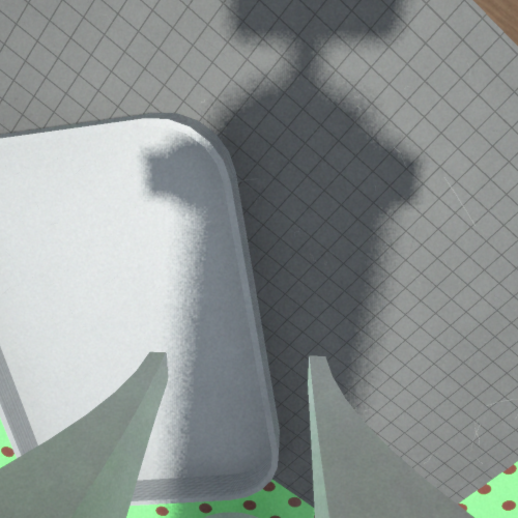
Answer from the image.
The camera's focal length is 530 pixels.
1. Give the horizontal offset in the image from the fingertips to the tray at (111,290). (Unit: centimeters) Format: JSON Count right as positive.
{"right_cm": -10.8}
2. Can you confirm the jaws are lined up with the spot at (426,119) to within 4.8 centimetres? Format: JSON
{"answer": false}
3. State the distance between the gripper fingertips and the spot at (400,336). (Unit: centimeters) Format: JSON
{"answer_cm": 25.9}
